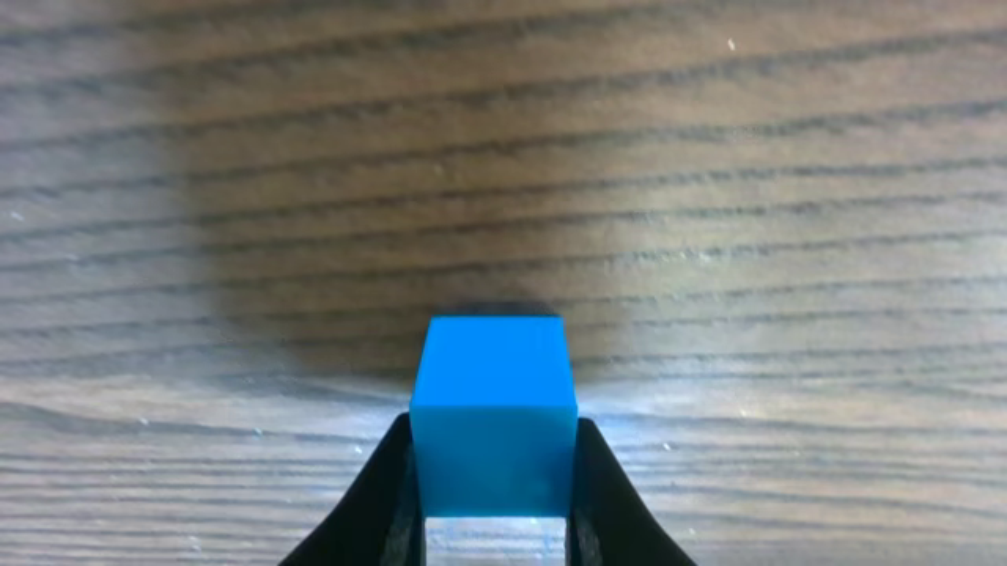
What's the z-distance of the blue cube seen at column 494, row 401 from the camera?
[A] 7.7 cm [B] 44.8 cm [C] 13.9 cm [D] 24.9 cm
A

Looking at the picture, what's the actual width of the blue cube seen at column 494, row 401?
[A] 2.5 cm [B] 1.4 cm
A

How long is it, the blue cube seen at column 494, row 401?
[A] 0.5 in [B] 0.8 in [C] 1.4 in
C

